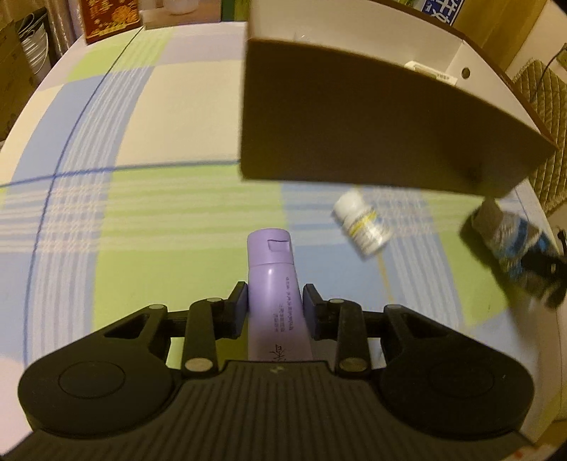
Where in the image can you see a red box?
[109,15]

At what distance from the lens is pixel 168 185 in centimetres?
20.2

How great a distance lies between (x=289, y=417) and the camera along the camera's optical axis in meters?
0.044

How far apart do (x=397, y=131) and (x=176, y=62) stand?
0.287 m

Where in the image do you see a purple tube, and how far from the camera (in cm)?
[273, 283], 13.8 cm

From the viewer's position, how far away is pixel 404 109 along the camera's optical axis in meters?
0.145

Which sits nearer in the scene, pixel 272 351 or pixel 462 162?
pixel 272 351

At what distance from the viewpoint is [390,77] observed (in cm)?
12.4

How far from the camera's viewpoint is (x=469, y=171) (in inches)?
8.14

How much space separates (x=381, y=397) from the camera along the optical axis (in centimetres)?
4.8

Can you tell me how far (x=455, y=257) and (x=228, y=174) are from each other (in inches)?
8.77

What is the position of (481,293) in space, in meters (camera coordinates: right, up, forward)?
(0.200, -0.066, 0.196)

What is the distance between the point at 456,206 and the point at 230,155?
0.240 m

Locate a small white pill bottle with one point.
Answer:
[363,227]

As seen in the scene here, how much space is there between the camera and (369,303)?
0.181m

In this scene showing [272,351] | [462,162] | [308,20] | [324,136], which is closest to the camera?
[272,351]

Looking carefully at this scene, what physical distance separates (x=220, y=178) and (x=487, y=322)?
0.283 metres

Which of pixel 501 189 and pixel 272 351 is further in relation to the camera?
pixel 501 189

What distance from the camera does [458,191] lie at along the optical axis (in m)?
0.243

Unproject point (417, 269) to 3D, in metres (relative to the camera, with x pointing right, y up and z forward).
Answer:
(0.119, -0.037, 0.199)
